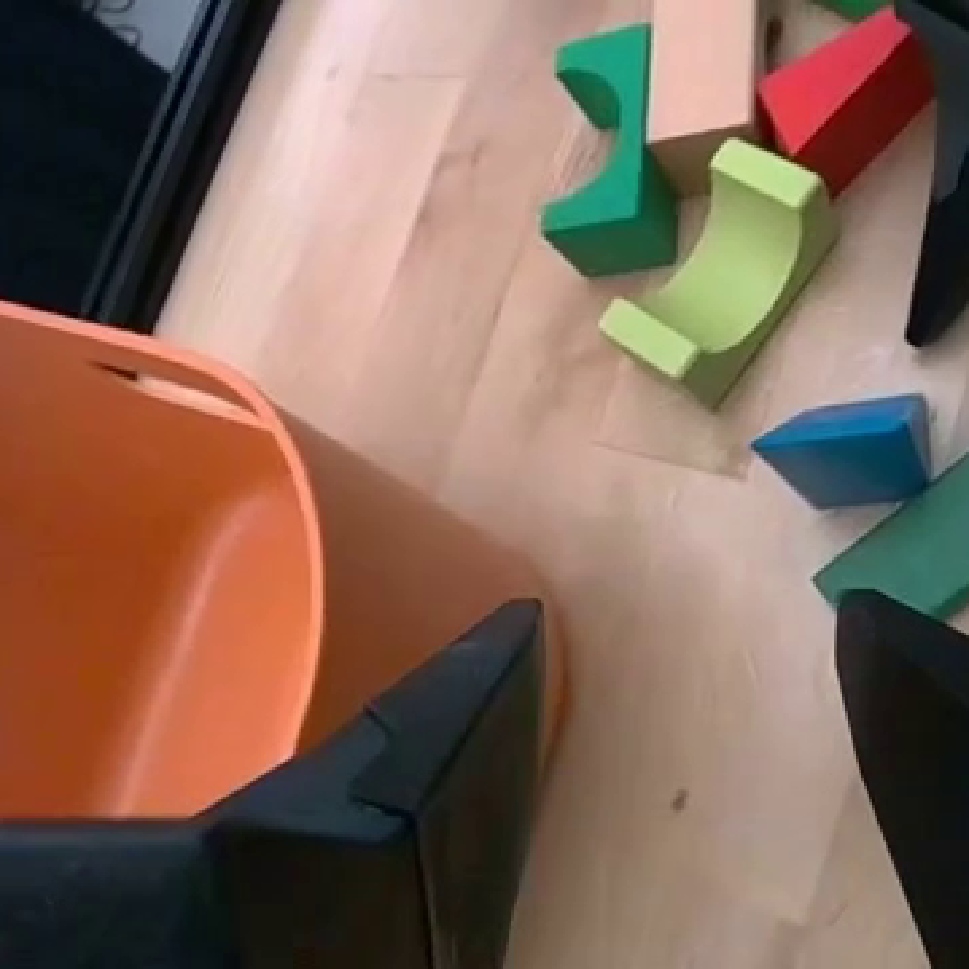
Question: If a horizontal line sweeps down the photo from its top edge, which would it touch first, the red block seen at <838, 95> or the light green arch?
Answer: the red block

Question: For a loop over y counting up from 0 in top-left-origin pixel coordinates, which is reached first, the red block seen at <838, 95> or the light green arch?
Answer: the red block

